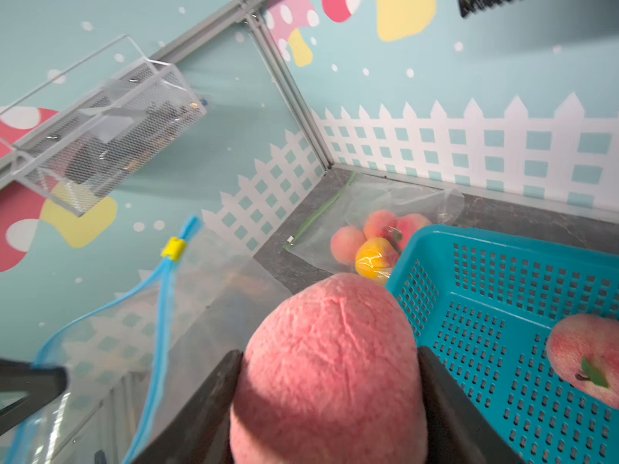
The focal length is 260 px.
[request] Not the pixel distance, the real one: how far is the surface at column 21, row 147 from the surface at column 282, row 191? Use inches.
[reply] Around 19.9 in
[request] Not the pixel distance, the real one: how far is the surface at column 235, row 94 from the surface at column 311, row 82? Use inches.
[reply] Around 7.3 in
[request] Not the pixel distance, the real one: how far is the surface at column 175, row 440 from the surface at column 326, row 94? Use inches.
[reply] Around 26.2 in
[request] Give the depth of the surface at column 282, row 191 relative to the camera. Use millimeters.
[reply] Around 776 mm
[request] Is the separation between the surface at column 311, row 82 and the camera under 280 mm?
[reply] No
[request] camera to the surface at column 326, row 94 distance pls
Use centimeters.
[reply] Around 62.2 cm
